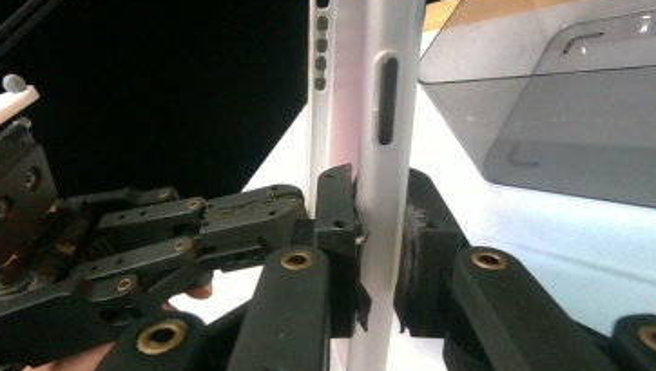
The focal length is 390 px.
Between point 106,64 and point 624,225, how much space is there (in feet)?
2.75

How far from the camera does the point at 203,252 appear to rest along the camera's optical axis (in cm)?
15.0

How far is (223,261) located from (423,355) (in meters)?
0.14

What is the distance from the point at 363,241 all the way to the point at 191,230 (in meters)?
0.11

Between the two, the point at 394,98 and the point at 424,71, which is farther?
the point at 424,71

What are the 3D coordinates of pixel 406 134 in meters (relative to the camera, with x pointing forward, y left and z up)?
(0.076, -0.015, 0.010)

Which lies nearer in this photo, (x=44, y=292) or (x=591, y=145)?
(x=44, y=292)

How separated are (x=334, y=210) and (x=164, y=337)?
40 mm

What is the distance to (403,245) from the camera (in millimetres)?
83

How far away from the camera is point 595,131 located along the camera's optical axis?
17.8cm

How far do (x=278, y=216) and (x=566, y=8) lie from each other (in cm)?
33.5

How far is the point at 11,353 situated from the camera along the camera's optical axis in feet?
0.46

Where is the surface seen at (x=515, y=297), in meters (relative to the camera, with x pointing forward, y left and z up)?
(0.063, -0.030, -0.018)

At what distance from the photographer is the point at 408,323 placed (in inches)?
3.23

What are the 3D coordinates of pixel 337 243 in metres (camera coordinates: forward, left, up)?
(0.077, -0.002, -0.011)

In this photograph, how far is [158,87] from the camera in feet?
2.64

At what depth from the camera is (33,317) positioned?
134 millimetres

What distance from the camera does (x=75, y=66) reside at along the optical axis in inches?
28.65

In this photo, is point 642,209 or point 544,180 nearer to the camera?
point 642,209

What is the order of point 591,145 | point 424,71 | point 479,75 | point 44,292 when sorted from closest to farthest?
point 44,292
point 591,145
point 424,71
point 479,75

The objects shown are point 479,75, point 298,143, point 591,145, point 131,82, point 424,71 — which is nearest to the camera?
point 591,145

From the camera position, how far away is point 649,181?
18.6 cm

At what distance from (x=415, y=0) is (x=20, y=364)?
176mm
